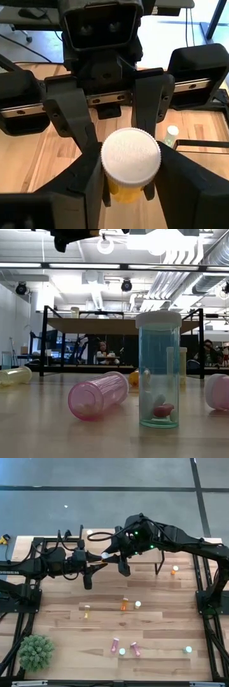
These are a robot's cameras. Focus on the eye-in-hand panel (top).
### How much is the width of the white cap at 130,156? Measure in cm.
2.5 centimeters, roughly.

### depth from camera for the white cap at 130,156
Measure in cm.
Its depth is about 8.7 centimeters.

